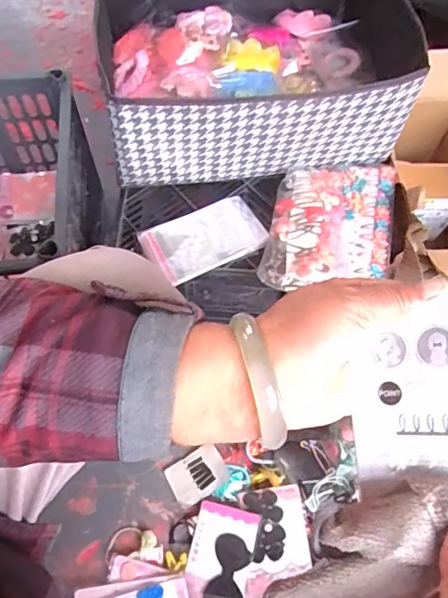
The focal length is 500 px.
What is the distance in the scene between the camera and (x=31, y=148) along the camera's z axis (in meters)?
0.867

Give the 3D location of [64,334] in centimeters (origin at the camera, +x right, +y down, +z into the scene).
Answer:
(-8.7, 1.9, 27.2)

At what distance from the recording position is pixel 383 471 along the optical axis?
0.932 feet

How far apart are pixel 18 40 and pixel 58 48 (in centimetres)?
12.0

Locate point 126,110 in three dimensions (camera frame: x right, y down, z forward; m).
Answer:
(-0.116, -0.224, 0.586)

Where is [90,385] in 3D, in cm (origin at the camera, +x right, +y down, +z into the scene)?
(-7.0, 4.5, 26.1)

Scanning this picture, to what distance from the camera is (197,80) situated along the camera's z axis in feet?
2.387

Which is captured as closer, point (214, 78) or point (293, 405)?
point (293, 405)

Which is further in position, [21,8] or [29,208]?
[21,8]

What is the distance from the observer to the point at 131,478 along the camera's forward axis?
2.478ft

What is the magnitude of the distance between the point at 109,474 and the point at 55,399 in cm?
54.0

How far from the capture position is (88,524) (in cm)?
72.9

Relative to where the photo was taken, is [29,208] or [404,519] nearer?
[404,519]

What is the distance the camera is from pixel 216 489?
2.429 ft

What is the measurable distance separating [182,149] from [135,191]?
0.399 feet

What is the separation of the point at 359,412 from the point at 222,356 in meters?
0.090

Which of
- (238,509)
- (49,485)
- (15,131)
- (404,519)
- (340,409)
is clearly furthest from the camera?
(15,131)

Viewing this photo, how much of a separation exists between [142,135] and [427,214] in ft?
1.680

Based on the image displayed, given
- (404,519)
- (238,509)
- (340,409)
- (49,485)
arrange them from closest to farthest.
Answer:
1. (404,519)
2. (340,409)
3. (49,485)
4. (238,509)

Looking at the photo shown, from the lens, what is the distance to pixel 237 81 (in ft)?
2.316

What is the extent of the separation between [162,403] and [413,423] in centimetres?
13.8

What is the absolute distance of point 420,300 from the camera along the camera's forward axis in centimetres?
27.8

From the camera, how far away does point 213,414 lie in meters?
0.269
